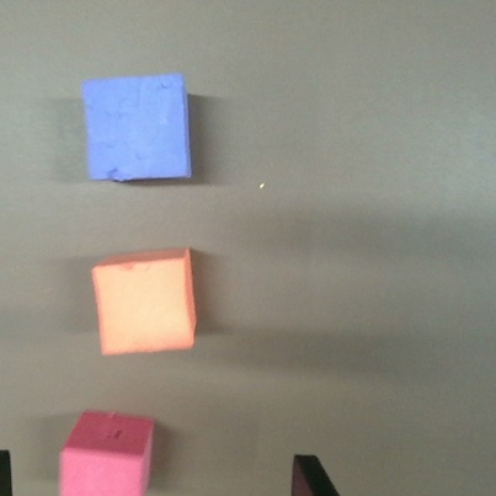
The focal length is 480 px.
If the items were numbered upward starting from the bottom of the picture, which of the orange block at pixel (144, 288) or the purple-blue cube at pixel (136, 116) gets the larger number? Answer in JSON.
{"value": "the purple-blue cube"}
After mirroring the image top-to-bottom, is the red-pink cube at pixel (106, 454) on the right or left side? Answer in JSON.
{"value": "left"}
Suppose a robot must pull the orange block at pixel (144, 288), not push it, so it ends up further off-centre in the image. Which side of the orange block at pixel (144, 288) should the gripper hold, left or right? Answer in JSON.
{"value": "left"}
Going from the top of the image toward the bottom, which do you get to later: the red-pink cube at pixel (106, 454) or the purple-blue cube at pixel (136, 116)? Answer in JSON.
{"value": "the red-pink cube"}
